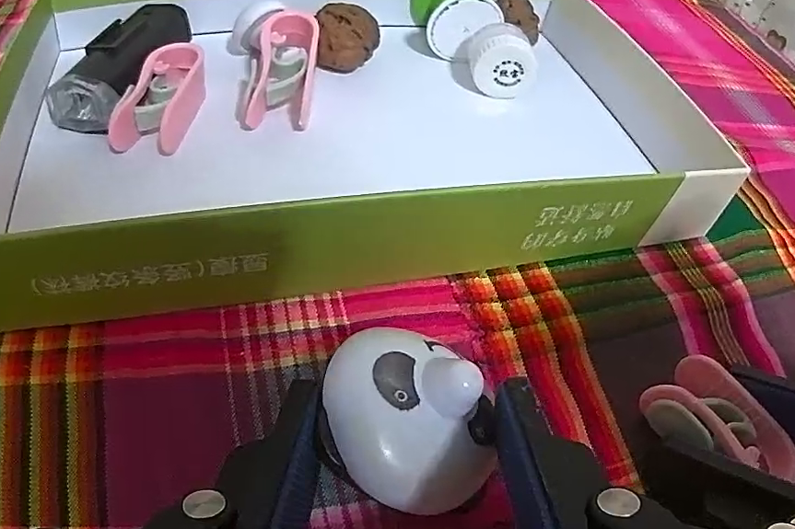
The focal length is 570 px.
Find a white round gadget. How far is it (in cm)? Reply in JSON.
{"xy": [400, 399], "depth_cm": 11.2}
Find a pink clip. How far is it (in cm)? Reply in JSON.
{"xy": [175, 63], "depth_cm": 18.9}
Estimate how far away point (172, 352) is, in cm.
13.1
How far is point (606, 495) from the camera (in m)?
0.077
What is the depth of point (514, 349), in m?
0.149
